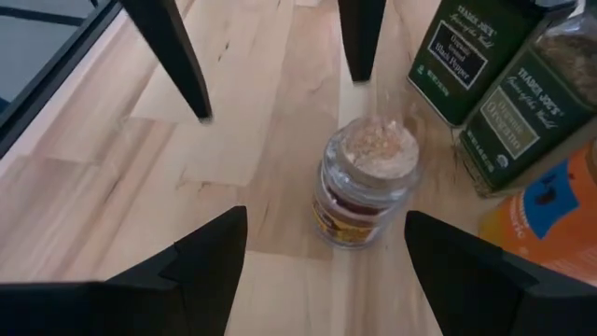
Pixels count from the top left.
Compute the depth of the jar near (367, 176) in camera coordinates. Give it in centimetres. 11 cm.
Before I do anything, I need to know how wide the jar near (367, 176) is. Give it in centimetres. 4 cm.
